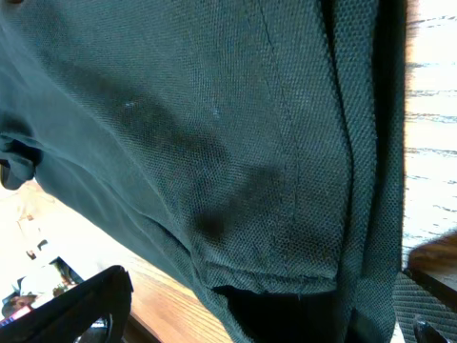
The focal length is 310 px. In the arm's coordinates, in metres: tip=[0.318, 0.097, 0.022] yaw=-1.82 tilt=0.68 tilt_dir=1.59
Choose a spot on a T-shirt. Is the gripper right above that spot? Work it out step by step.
T-shirt: pixel (198, 115)
Spot straight below the gripper: (261, 283)
Gap right in the picture ~ -0.043 m
Gap up in the picture ~ 0.038 m
Picture right, in the arm's axes = (cos(yaw), sin(yaw)) = (cos(-1.82), sin(-1.82)) = (-0.247, -0.969)
Picture up, in the arm's axes = (-sin(yaw), cos(yaw)) = (0.969, -0.247)
Move = gap right * picture right + gap up * picture up = -0.043 * (-0.247, -0.969) + 0.038 * (0.969, -0.247) = (0.047, 0.032) m
Target = tip + move = (0.318, 0.097) + (0.047, 0.032) = (0.365, 0.129) m
Length of the move = sqrt(0.047**2 + 0.032**2) = 0.057 m
Lined up (within 0.02 m)? 0.057 >= 0.02, so no
